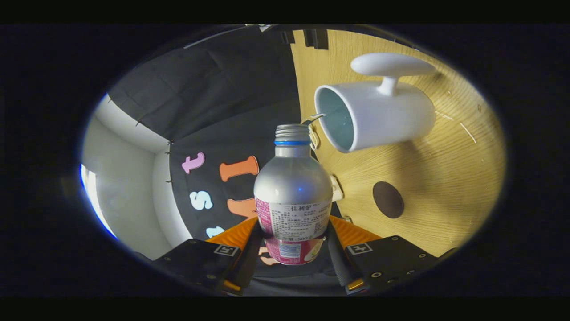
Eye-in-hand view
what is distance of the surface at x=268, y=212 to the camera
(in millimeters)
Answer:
~99 millimeters
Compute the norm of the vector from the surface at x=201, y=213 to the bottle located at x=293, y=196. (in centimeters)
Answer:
~117.4 centimeters
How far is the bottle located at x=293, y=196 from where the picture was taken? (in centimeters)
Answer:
~9.1 centimeters
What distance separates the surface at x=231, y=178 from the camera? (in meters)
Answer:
~0.980 meters
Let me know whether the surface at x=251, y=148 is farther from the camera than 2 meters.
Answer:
no
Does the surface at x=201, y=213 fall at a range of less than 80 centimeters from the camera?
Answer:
no
